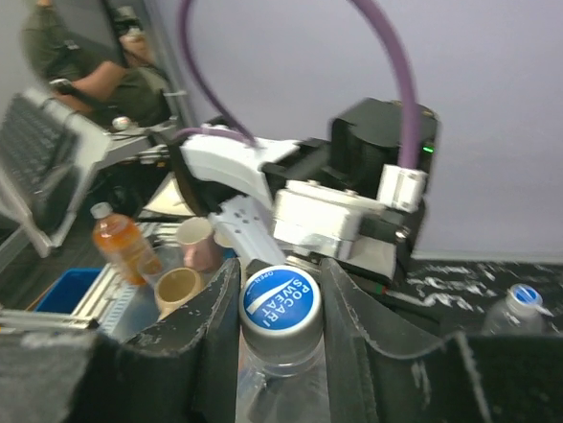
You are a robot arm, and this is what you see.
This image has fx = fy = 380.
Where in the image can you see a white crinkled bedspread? No white crinkled bedspread in this image
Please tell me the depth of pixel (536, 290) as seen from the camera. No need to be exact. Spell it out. Sixty-seven centimetres
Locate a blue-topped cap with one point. (280, 302)
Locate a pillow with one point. Pillow not found
